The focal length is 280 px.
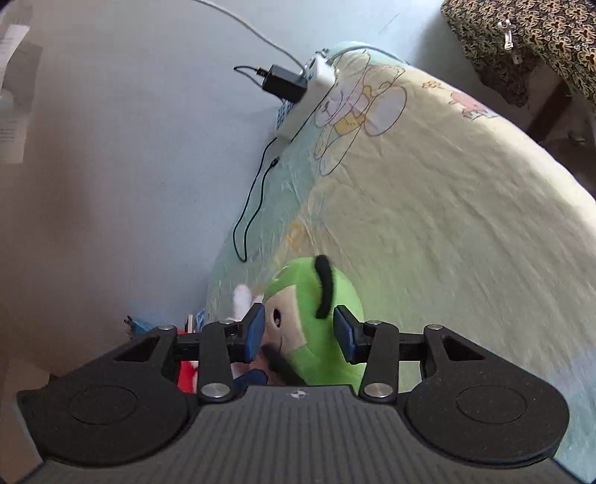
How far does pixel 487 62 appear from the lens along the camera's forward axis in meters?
0.44

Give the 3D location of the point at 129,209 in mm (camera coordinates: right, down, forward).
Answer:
(-478, -88, 670)

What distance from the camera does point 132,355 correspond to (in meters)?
0.07

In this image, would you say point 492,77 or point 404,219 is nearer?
point 404,219

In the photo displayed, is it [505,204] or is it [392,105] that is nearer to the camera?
[505,204]

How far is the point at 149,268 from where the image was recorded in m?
0.84

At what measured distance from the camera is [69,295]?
0.87m

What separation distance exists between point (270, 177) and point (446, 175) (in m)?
0.42

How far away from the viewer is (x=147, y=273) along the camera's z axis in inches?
33.40

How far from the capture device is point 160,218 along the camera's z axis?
0.71 metres

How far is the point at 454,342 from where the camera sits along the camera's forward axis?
74 millimetres

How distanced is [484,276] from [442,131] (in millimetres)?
118

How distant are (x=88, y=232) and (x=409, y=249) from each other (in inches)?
35.30

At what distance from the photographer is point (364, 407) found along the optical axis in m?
0.05

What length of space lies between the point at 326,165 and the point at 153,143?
45.3cm

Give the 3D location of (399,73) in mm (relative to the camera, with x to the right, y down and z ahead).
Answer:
(111, -188, 256)

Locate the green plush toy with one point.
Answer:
(317, 324)

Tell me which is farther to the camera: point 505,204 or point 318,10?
point 318,10
